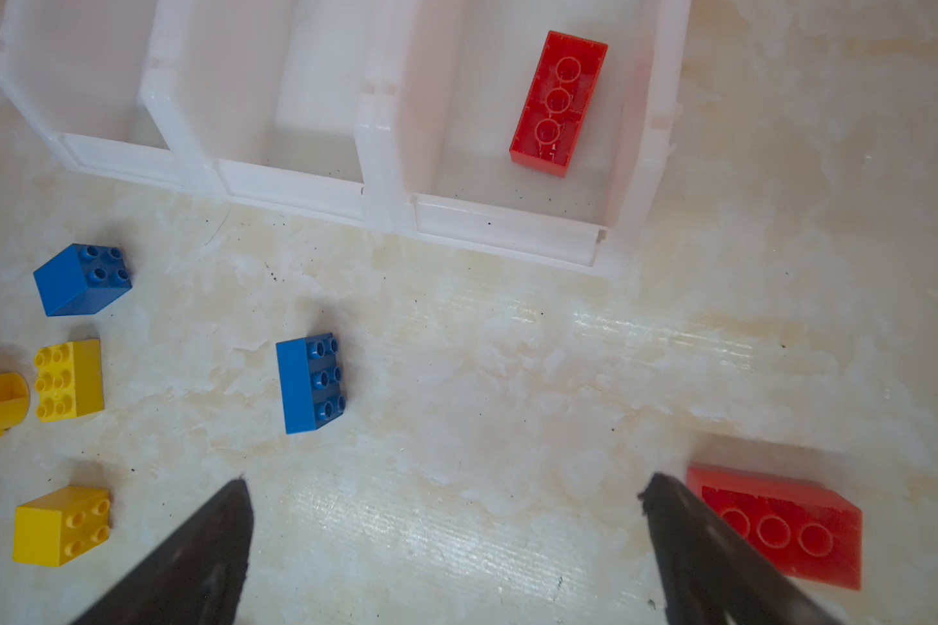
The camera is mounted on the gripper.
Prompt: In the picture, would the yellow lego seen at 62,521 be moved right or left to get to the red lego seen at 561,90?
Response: right

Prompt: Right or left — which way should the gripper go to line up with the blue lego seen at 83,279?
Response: left

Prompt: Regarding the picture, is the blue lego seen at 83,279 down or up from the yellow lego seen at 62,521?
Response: up

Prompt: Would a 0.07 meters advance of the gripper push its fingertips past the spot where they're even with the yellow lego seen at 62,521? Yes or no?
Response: No.

